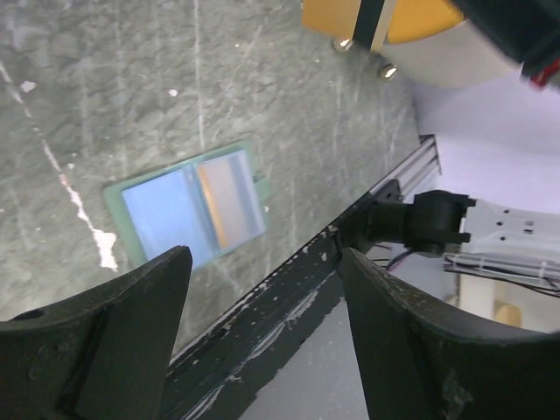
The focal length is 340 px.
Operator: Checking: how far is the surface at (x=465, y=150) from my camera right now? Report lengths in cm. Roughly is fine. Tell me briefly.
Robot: The surface at (x=465, y=150) lies at roughly 69 centimeters from the camera.
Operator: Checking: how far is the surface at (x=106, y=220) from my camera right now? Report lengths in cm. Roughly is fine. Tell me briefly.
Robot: The surface at (x=106, y=220) lies at roughly 28 centimeters from the camera.
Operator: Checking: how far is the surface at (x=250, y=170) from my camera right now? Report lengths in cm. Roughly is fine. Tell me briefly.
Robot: The surface at (x=250, y=170) lies at roughly 38 centimeters from the camera.
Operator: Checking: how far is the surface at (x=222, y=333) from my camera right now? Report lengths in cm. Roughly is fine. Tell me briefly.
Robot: The surface at (x=222, y=333) lies at roughly 37 centimeters from the camera.
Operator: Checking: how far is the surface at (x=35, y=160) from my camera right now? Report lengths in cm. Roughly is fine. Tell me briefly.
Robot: The surface at (x=35, y=160) lies at roughly 24 centimeters from the camera.
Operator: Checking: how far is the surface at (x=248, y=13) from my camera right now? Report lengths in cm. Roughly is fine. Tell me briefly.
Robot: The surface at (x=248, y=13) lies at roughly 37 centimeters from the camera.
